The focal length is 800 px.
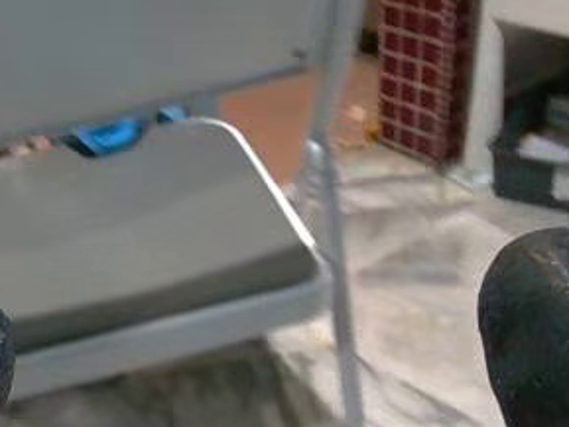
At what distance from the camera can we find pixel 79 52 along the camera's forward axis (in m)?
0.564

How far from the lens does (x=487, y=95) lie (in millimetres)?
1602

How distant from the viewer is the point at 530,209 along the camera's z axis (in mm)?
1568

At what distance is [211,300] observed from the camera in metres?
0.741

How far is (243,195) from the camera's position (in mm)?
859

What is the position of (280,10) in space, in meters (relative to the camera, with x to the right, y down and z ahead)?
(-0.005, -0.151, 0.607)

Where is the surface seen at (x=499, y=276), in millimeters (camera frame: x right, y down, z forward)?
(26, 8, 101)

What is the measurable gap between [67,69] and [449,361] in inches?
33.23

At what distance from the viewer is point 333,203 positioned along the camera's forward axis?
2.595ft

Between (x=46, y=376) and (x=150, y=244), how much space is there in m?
0.175

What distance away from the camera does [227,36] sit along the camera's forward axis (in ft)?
1.990

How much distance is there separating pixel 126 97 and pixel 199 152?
1.058 ft

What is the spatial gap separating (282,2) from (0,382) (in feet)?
1.756

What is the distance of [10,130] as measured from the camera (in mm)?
606

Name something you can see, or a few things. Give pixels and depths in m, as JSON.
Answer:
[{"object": "folding chair", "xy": [97, 182], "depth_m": 0.905}]
